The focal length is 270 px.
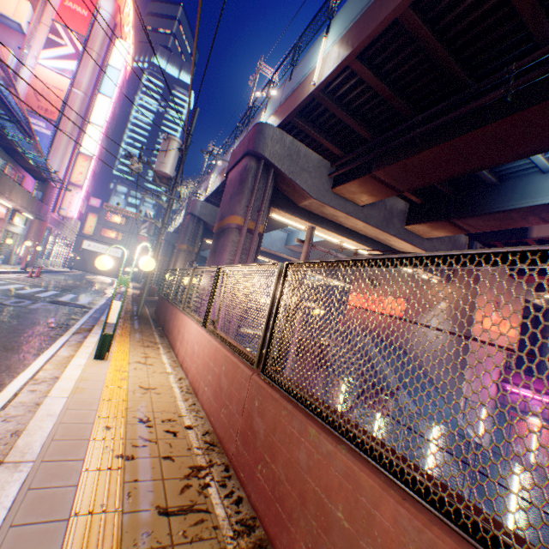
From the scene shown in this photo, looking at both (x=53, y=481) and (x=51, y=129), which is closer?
(x=53, y=481)

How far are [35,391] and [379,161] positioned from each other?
11903 mm

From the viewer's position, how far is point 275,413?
2465 millimetres

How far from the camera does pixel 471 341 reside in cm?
1825

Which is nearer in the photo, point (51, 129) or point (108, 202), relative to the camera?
point (51, 129)

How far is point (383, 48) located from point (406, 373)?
18206mm

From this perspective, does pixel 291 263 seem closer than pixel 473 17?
Yes

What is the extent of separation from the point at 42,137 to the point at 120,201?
5483 centimetres

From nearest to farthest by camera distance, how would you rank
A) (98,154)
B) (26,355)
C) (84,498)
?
(84,498) < (26,355) < (98,154)

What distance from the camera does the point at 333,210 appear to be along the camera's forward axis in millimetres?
13602

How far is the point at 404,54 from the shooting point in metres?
7.78

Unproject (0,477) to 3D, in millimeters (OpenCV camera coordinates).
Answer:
(-2147, 1589, 2150)

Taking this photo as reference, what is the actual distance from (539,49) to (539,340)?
9.41 m

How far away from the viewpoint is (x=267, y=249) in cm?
2730

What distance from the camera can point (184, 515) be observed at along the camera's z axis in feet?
7.22

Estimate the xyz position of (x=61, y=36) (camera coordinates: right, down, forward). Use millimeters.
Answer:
(-20142, -22493, 25938)

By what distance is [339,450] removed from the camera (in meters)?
1.76

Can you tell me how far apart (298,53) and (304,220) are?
283 inches

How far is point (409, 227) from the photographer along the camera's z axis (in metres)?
15.7

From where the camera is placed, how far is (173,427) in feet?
11.4

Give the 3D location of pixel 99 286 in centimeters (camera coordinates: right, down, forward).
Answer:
(-1594, 105, 2494)

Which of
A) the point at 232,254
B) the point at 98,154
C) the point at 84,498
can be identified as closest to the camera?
the point at 84,498

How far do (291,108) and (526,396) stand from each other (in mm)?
22984
